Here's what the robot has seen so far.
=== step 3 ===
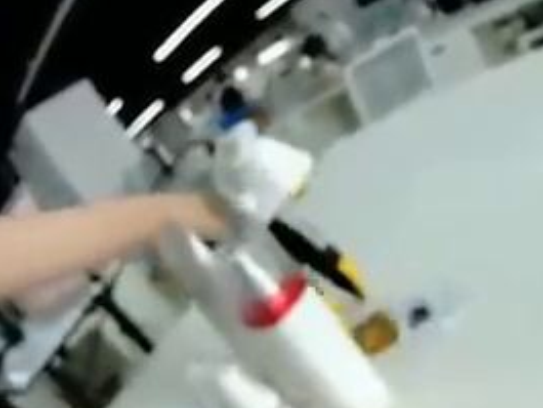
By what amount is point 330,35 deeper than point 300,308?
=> 4758 mm
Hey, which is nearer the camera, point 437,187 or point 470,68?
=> Point 437,187
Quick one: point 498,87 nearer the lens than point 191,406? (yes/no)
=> No
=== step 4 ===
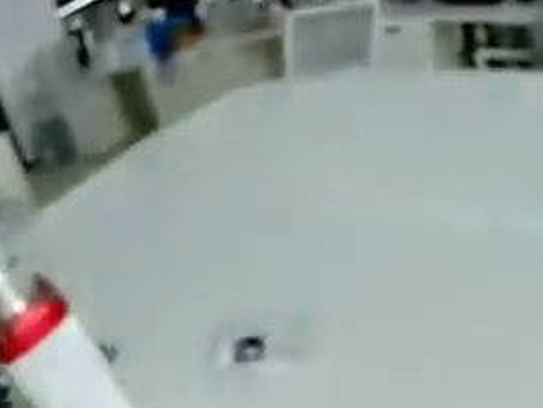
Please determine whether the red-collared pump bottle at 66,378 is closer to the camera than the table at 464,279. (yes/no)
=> Yes
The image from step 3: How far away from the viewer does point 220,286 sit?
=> 264 mm
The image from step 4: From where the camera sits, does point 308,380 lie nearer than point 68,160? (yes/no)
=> Yes
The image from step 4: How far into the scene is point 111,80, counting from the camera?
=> 3333 mm
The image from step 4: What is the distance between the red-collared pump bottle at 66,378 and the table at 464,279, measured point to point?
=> 259 mm
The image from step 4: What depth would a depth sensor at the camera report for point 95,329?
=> 333 mm
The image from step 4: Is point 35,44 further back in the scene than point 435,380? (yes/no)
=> Yes
